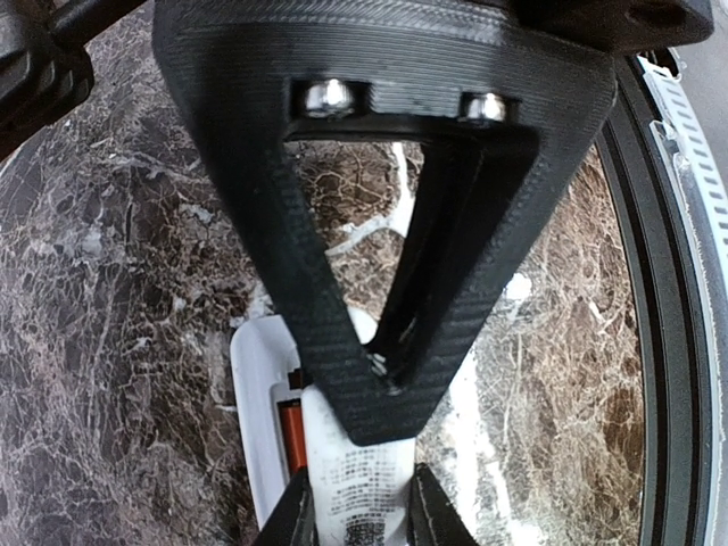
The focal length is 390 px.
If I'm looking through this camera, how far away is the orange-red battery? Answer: 108 mm
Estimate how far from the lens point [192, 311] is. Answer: 136 mm
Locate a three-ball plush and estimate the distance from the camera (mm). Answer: I don't see the three-ball plush anywhere in the frame.
